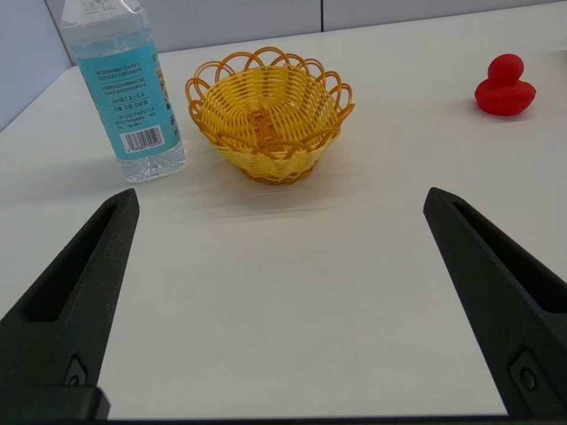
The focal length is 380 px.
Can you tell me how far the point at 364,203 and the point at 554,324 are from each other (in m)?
0.20

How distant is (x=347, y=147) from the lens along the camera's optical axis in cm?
33.4

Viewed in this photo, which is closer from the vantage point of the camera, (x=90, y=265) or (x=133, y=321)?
(x=90, y=265)

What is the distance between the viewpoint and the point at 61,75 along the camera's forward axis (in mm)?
564

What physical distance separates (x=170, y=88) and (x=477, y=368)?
1.465 ft

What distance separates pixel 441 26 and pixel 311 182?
1.350 ft

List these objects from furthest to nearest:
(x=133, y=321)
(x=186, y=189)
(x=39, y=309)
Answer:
(x=186, y=189)
(x=133, y=321)
(x=39, y=309)

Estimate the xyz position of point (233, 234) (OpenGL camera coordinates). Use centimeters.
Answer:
(-3.5, -1.5, -26.3)

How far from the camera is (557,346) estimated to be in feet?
0.23

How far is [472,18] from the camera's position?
576 millimetres

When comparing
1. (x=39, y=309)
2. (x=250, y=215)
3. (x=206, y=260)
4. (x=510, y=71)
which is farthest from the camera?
(x=510, y=71)

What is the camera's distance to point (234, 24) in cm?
57.8

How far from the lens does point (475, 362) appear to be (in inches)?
7.16

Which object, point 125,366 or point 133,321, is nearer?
point 125,366

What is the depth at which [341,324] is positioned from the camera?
20.2cm

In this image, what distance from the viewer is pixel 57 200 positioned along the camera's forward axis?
31.1 centimetres

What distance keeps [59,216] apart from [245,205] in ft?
0.50

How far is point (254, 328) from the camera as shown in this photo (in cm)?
20.4

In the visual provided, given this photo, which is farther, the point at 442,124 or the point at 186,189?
the point at 442,124

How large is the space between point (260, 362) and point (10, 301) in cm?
16.9

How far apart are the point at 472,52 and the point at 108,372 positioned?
0.51 meters

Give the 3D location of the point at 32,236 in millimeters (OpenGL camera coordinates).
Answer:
(-192, -19, -277)

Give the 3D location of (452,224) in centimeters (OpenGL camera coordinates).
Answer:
(4.7, -0.3, -10.9)
